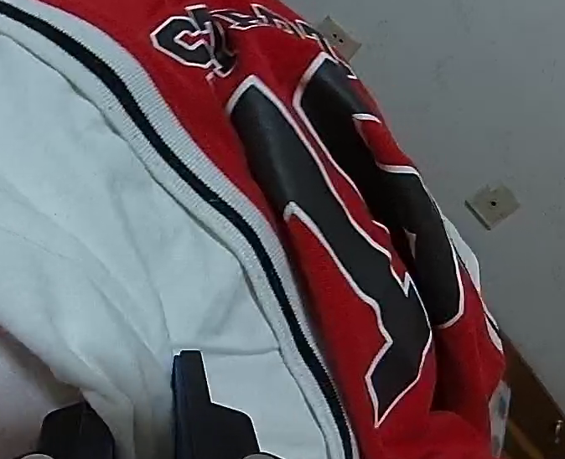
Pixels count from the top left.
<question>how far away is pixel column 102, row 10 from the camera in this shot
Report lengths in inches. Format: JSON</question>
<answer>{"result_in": 5.8}</answer>
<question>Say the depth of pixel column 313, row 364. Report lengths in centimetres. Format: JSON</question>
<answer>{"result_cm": 15.7}</answer>
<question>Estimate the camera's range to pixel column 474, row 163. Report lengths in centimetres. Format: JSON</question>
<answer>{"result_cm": 105.4}</answer>
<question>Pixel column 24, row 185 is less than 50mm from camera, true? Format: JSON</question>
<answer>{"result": false}</answer>
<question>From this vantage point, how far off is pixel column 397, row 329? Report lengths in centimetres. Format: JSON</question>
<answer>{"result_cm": 17.9}</answer>
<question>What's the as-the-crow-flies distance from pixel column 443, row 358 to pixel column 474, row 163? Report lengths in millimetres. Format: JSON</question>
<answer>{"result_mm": 926}</answer>
